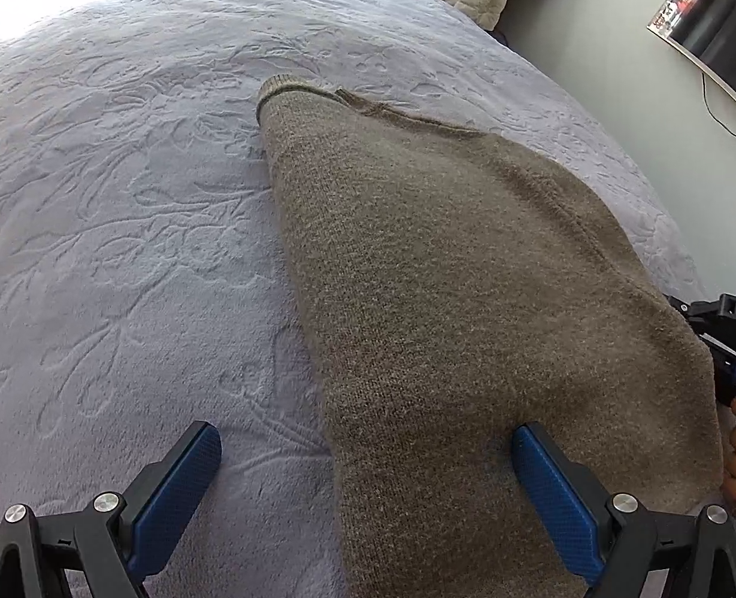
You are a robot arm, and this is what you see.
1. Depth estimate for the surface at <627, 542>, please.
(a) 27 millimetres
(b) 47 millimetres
(b)
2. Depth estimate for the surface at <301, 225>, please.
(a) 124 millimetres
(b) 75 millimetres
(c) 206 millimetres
(a)
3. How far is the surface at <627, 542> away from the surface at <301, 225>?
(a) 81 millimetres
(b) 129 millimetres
(b)
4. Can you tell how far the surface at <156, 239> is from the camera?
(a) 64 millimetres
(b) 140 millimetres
(b)
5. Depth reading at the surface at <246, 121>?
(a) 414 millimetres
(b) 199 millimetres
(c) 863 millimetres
(b)
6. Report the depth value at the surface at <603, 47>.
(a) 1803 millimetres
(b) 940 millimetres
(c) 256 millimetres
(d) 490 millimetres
(b)
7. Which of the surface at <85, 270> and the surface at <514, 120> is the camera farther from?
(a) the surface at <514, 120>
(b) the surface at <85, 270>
(a)
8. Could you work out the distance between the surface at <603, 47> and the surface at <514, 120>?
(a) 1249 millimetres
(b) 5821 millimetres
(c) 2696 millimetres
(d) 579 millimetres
(a)
